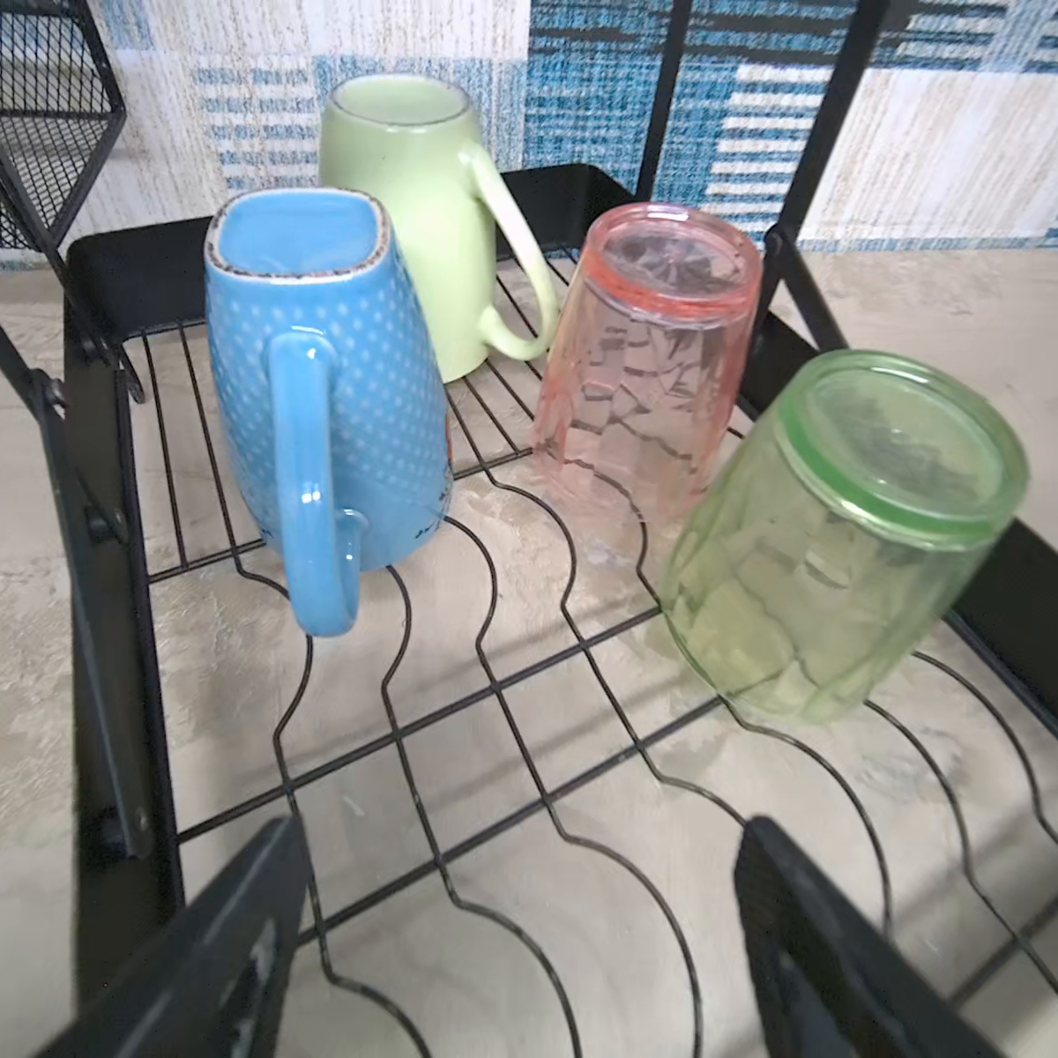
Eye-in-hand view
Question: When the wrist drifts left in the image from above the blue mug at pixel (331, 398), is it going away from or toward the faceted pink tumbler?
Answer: Away from

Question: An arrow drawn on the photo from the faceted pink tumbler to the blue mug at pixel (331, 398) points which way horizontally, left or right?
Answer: Left

